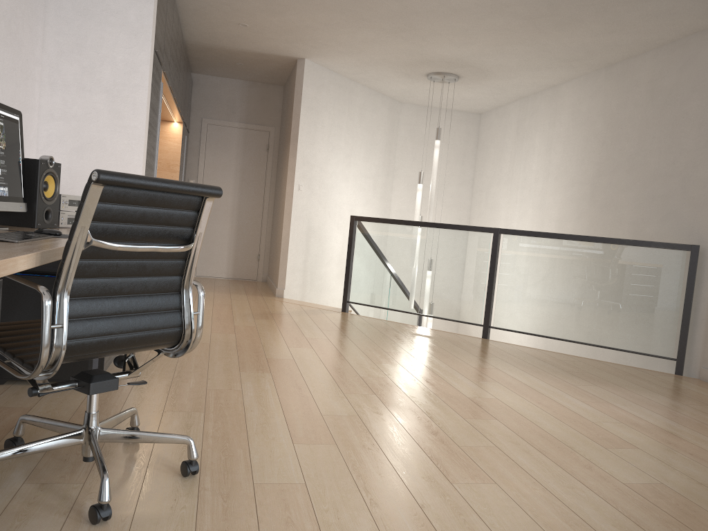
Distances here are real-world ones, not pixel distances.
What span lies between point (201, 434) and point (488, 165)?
6915 millimetres

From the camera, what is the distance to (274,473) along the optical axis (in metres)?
2.19

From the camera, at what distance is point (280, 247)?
7.12 metres

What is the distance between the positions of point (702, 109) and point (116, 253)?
4699mm

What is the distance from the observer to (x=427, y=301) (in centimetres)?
585

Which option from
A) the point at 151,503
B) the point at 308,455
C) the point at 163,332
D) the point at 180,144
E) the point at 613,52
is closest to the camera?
the point at 151,503

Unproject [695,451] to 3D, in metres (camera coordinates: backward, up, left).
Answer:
(-2.90, -0.88, -1.61)

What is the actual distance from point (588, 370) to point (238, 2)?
4.13 m

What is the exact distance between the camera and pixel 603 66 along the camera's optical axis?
19.9ft

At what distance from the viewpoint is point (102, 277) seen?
181 cm

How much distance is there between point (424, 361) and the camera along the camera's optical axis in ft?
14.1

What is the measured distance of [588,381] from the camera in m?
4.18

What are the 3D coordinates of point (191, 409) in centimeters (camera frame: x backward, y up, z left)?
(-280, -66, 74)

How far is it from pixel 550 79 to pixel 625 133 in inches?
53.4

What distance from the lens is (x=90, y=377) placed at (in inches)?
76.6

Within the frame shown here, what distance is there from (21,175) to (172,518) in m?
1.83

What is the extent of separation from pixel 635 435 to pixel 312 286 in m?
4.82

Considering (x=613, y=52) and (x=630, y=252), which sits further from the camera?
(x=613, y=52)

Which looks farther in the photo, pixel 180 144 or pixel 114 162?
pixel 180 144

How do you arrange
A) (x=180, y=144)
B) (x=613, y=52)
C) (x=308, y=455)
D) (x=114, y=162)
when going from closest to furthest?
(x=308, y=455) < (x=114, y=162) < (x=613, y=52) < (x=180, y=144)

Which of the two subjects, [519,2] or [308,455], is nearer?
[308,455]

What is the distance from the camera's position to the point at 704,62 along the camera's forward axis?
15.8ft

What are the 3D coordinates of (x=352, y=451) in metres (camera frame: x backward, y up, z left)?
(-2.47, -0.75, 0.00)
